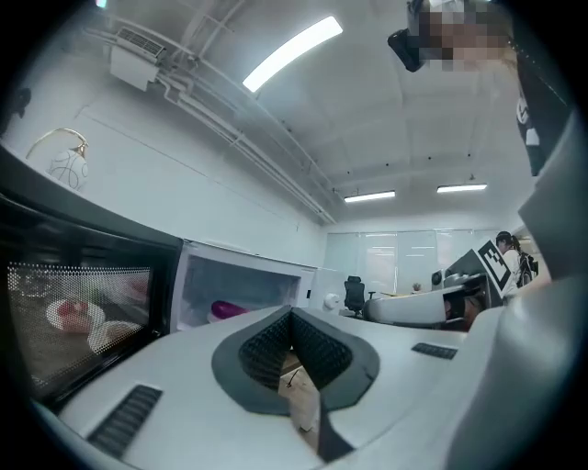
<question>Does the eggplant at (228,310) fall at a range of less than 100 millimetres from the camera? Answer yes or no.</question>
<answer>No.</answer>
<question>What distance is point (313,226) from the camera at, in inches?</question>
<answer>About 166.0 inches.</answer>
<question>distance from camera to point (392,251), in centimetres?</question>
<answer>About 324.9 centimetres.</answer>
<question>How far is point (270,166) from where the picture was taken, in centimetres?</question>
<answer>About 251.5 centimetres.</answer>
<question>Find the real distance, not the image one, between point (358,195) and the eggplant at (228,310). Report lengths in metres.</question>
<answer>About 3.592 metres.</answer>
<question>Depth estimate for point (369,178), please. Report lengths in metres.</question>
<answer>About 3.293 metres.</answer>
